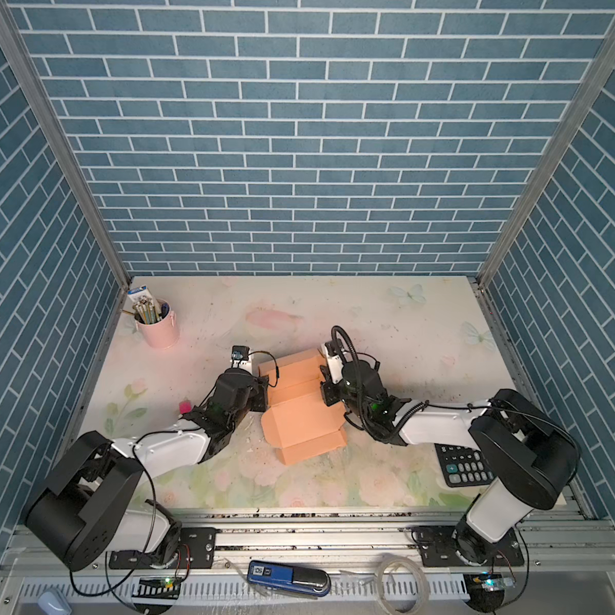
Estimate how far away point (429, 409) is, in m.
0.618
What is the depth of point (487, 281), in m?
1.256
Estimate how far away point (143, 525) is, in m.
0.576
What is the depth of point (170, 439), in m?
0.562
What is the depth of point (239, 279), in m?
1.254
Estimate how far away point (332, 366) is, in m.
0.813
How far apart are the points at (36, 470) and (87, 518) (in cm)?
55.3
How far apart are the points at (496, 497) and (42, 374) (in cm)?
93.2
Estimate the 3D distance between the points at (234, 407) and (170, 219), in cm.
64.6
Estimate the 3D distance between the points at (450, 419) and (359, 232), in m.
0.700
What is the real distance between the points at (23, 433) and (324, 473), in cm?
64.8
